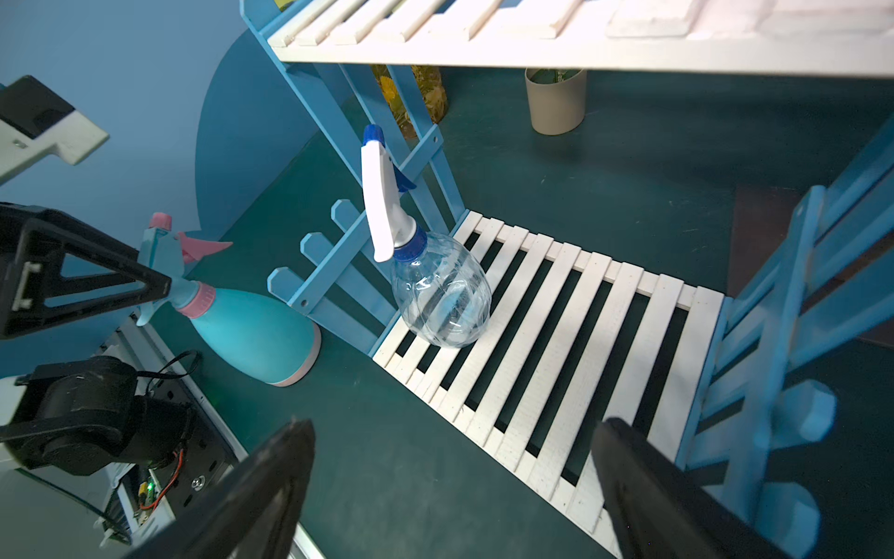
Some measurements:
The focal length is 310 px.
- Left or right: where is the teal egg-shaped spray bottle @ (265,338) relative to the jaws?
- Left
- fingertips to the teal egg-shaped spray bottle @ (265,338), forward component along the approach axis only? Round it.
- 21 centimetres
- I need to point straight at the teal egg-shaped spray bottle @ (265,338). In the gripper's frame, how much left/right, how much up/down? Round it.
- Left: 20 centimetres, down: 13 centimetres
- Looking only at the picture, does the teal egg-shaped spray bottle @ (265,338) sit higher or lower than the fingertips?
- Higher
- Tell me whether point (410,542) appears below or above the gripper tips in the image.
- Below
